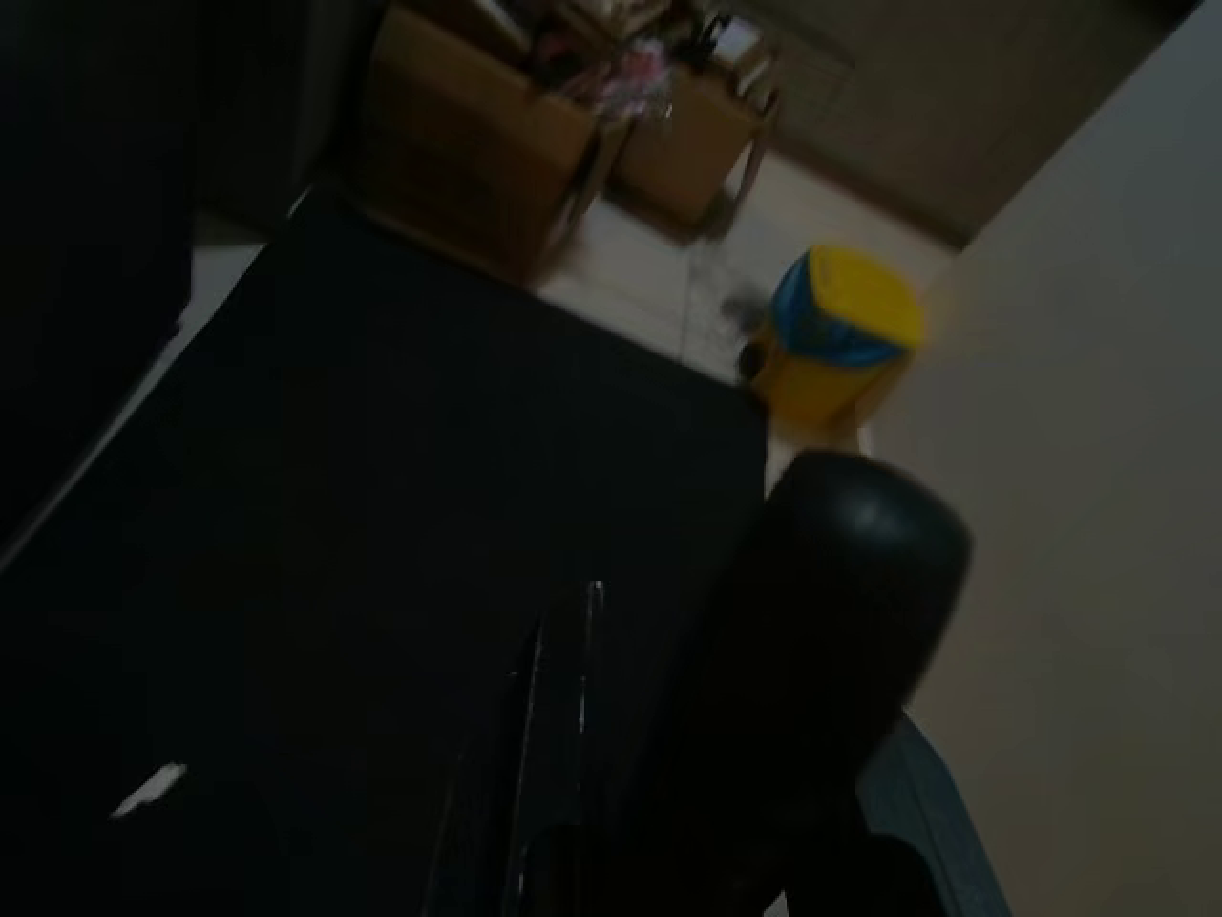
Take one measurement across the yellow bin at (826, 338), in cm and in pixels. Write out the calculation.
Physical span ≈ 23.9 cm
Edges: (773, 299), (888, 384)
Apparent span = sqrt((888 - 773)^2 + (384 - 299)^2) = 143 px
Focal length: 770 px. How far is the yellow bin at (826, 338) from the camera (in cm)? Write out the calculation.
Distance from the camera = focal length * physical span / apparent span = 770 * 23.9 / 143 = 128.7 cm
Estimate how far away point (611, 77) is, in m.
1.134
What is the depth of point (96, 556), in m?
0.791
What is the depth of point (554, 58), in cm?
110.5
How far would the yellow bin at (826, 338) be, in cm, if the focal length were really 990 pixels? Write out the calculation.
Distance from the camera = focal length * physical span / apparent span = 990 * 23.9 / 143 = 165.5 cm
